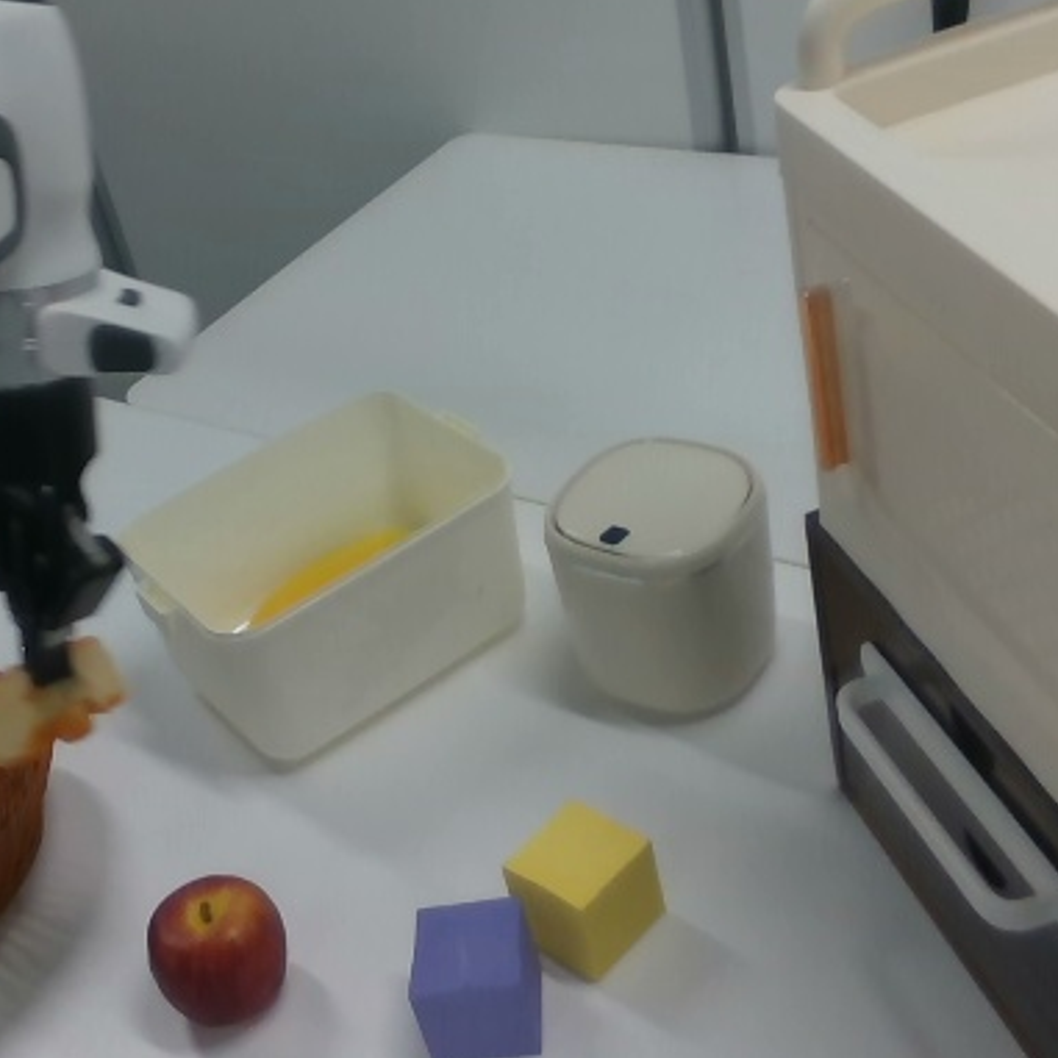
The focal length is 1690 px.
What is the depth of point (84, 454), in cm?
84.0
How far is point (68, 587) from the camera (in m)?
0.839
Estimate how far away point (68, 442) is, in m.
0.828
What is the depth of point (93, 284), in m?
0.814
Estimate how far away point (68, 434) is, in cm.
82.7
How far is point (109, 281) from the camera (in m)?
0.826
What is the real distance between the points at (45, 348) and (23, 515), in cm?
10.0
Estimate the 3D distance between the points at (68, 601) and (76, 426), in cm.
8.9
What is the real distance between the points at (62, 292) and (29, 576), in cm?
15.5
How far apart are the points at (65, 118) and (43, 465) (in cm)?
16.9
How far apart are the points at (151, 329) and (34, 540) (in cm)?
13.4
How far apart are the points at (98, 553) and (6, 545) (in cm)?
6.7
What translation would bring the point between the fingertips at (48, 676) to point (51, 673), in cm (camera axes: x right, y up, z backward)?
0.5, 0.4, 1.8
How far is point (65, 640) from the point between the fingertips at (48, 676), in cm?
3.1
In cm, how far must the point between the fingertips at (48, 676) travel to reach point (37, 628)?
3.8
